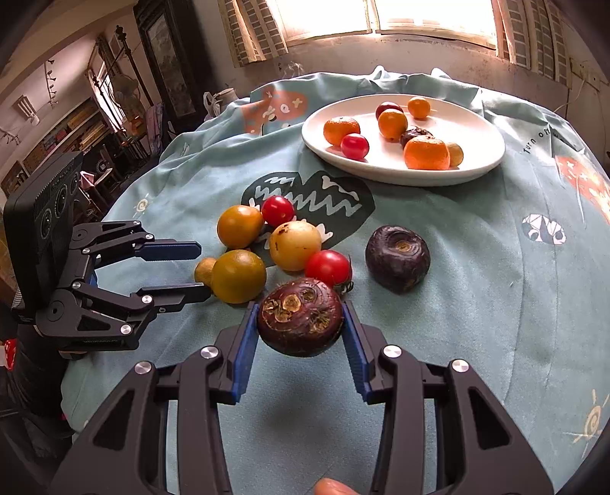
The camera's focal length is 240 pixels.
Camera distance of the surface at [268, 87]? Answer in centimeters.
37.2cm

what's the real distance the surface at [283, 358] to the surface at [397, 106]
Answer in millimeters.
317mm

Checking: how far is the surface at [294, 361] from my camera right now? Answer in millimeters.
133mm

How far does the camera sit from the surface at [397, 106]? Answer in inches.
9.9in

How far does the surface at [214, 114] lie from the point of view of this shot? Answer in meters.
0.947m

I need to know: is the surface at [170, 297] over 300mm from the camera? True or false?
false

